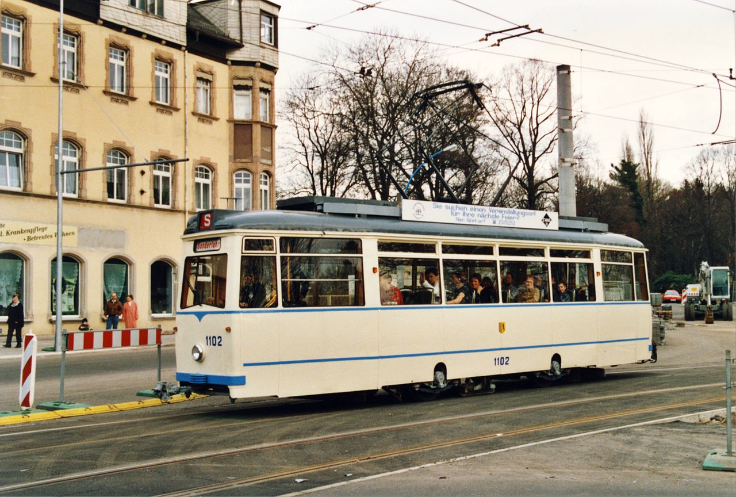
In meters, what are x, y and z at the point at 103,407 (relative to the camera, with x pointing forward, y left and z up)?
(14.14, 4.06, -2.44)

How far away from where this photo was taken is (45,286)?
31.6 m

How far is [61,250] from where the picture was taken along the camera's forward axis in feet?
98.4

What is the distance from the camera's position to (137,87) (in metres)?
35.6

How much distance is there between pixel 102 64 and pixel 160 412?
2308 cm

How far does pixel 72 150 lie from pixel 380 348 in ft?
74.2

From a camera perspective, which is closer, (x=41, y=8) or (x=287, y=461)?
(x=287, y=461)

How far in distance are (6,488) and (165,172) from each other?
1181 inches

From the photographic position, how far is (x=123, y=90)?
35.1 metres

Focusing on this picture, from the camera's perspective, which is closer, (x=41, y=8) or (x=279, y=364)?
(x=279, y=364)

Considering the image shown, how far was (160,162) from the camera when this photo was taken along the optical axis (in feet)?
88.8

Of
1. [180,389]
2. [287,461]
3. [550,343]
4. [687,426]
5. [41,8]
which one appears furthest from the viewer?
[41,8]

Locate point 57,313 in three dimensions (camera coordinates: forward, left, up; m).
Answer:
(28.59, 9.64, -2.03)

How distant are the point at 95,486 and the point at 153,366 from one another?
15461mm

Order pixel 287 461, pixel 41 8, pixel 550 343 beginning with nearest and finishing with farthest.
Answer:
pixel 287 461 < pixel 550 343 < pixel 41 8

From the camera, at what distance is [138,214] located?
35531mm

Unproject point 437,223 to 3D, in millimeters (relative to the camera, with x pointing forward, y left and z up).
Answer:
(15273, -1150, 415)

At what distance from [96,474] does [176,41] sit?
102 ft

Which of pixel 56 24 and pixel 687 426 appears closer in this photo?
pixel 687 426

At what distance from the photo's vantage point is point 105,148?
34156 mm

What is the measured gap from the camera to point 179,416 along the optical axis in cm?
1320

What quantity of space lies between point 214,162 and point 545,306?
24.3 metres

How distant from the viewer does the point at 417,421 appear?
12328 millimetres
